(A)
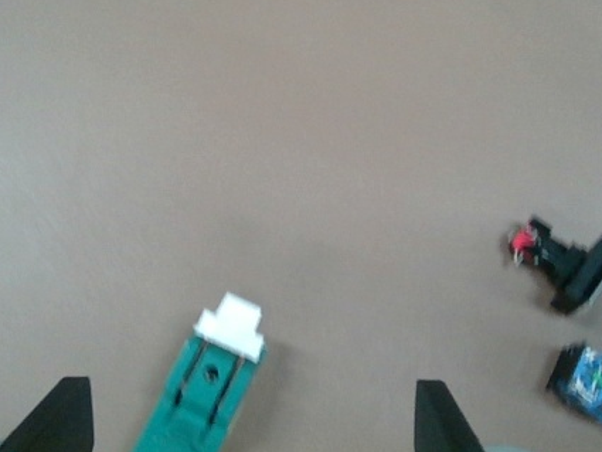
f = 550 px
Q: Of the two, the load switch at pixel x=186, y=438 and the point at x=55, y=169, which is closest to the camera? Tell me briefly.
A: The load switch at pixel x=186, y=438, it seems.
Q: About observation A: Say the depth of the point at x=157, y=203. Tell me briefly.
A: Estimated at 38 centimeters.
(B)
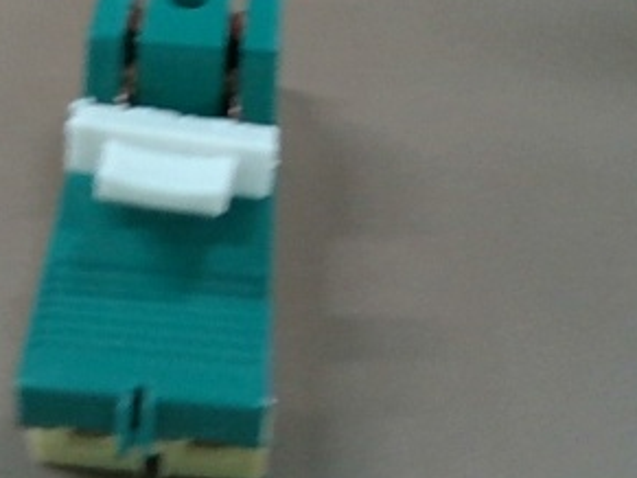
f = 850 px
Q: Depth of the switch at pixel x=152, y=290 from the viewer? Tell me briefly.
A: It's about 15 centimeters away.
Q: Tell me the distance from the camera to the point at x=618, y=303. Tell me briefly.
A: Somewhere near 21 centimeters.
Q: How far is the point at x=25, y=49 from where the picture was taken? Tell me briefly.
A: Roughly 24 centimeters from the viewpoint.
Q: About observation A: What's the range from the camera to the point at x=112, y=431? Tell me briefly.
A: I'd estimate 33 centimeters.
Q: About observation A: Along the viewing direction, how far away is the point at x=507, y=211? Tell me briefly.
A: It's about 40 centimeters away.
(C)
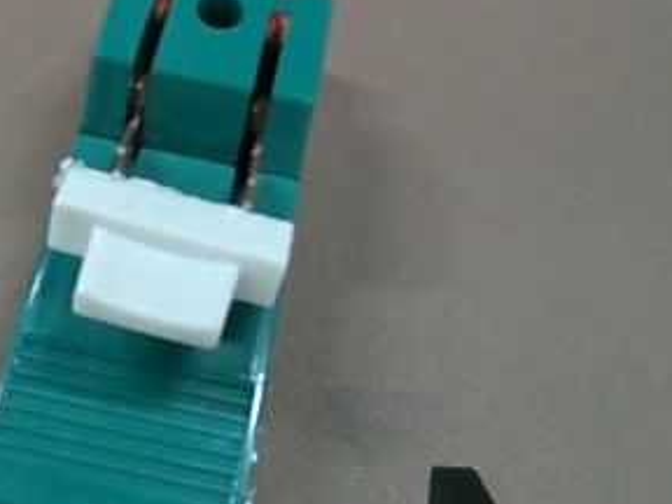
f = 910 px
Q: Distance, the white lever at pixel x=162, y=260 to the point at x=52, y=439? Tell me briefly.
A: They're about 3 centimeters apart.
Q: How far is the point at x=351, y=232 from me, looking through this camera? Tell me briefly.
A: 20 centimeters from the camera.
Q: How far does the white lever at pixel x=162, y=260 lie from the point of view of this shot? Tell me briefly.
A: 14 centimeters.
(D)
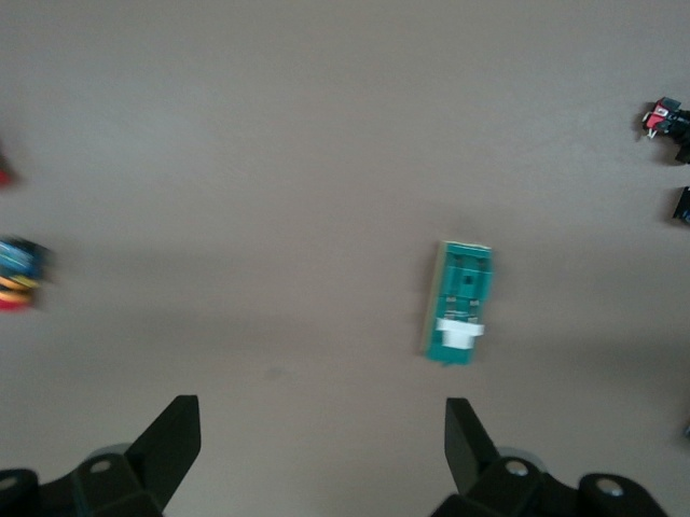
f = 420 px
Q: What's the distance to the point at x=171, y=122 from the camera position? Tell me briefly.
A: Roughly 43 centimeters.
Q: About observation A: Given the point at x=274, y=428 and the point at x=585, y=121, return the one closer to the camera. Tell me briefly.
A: That would be the point at x=274, y=428.
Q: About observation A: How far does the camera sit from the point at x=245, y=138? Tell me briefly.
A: Somewhere near 40 centimeters.
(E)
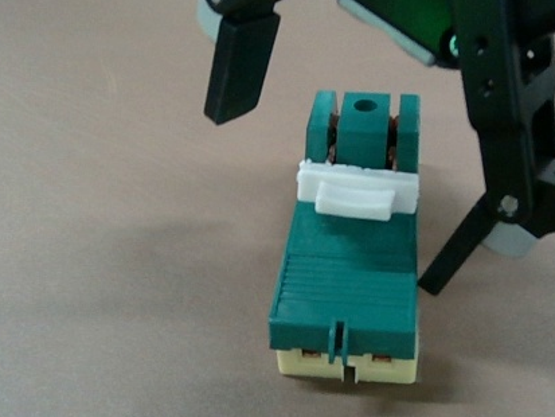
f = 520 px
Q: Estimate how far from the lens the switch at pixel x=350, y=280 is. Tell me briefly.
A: It's 16 centimeters away.
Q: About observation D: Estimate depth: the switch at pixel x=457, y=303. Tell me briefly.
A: The depth is 40 centimeters.
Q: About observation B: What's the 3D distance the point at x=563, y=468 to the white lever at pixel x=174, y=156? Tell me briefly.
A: I get 10 centimeters.
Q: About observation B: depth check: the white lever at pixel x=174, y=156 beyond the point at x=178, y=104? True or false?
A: False
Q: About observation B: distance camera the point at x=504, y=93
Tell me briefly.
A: That's 25 centimeters.
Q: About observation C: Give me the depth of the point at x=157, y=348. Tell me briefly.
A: Close to 15 centimeters.
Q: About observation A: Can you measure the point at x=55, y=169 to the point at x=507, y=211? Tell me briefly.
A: approx 33 centimeters
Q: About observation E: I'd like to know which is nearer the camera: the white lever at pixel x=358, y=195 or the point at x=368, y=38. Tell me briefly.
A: The nearer one is the white lever at pixel x=358, y=195.
